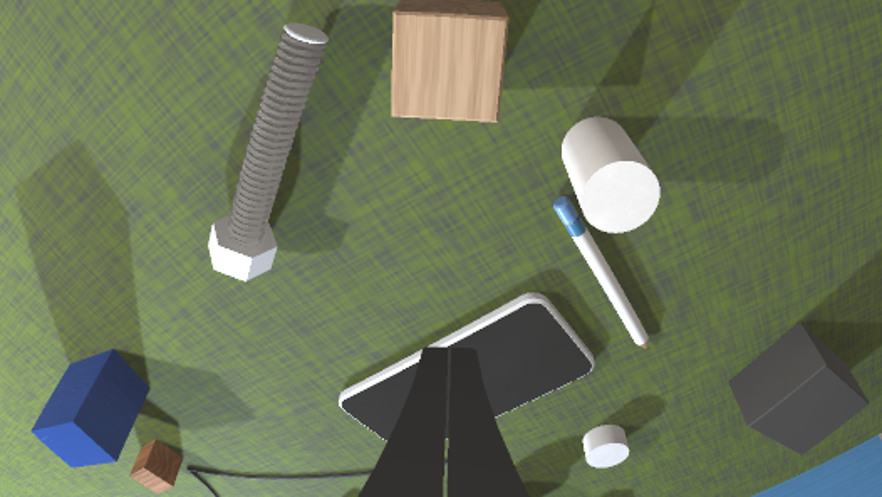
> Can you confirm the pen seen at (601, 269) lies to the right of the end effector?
yes
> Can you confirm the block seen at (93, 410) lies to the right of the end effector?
no
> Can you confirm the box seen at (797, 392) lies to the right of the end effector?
yes
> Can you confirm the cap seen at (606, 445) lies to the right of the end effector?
yes
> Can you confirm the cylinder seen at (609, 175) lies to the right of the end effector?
yes
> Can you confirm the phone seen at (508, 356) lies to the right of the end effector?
yes
